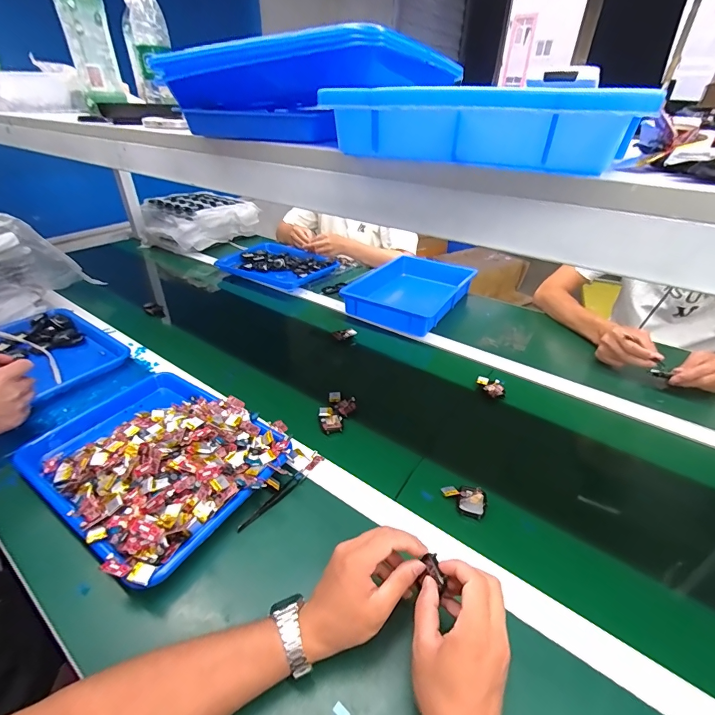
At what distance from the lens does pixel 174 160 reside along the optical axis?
45.5 centimetres

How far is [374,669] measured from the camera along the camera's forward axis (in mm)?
370

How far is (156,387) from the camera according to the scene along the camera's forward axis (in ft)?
2.226

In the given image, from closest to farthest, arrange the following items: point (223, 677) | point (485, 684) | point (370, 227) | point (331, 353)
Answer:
point (485, 684) < point (223, 677) < point (370, 227) < point (331, 353)

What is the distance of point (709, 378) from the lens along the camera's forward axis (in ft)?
2.171

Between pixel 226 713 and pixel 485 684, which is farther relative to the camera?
pixel 226 713

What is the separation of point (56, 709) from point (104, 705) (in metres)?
0.033

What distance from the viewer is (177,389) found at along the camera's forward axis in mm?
699

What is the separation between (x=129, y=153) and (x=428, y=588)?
0.638m

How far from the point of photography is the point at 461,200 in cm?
28.3

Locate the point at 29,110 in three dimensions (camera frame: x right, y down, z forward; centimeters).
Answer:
(-64.7, -48.7, 74.7)

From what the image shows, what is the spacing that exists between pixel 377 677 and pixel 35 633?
51.8 cm

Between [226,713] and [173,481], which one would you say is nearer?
[226,713]

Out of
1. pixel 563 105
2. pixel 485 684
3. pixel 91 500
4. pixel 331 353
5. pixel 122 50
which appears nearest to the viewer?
pixel 563 105

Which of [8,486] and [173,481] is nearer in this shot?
[173,481]

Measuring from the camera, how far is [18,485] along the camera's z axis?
0.545 meters

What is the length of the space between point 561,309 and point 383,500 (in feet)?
2.260

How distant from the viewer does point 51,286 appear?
40.97 inches

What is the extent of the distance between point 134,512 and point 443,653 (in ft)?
1.174

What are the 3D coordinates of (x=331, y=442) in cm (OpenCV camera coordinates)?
(-4.2, 13.8, 61.4)

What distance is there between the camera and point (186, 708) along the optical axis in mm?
303

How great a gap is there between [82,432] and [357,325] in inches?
22.06

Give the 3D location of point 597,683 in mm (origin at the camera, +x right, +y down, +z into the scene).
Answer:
(222, 301, 350)
